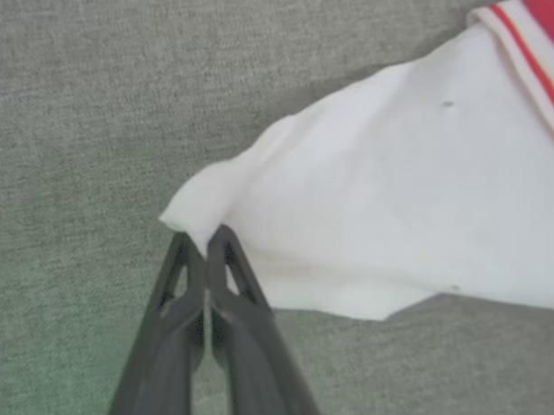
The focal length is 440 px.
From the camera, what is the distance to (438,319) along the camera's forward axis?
0.558 feet

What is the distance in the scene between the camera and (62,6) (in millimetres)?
151

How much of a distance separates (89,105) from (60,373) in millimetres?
91

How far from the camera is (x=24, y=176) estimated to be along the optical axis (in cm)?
14.2

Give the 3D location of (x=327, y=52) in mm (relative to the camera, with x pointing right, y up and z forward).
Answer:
(19, 60, 172)

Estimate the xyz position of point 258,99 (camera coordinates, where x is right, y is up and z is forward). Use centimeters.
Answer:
(-0.7, 4.0, 16.4)

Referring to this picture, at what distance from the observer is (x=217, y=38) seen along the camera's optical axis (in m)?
0.163

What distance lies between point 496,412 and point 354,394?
0.053 meters

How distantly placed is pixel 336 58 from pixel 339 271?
0.270 ft

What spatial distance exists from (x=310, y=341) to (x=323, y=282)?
26 millimetres

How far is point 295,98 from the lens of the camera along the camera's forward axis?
16.7 centimetres

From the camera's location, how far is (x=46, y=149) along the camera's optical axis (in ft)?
0.473

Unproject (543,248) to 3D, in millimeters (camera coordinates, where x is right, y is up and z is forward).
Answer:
(86, -13, 159)

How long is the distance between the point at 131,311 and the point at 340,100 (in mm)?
99

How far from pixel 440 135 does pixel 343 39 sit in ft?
0.174

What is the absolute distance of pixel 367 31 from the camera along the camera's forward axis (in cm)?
17.7

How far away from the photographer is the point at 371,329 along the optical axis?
6.45 inches

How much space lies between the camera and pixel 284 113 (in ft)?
0.541
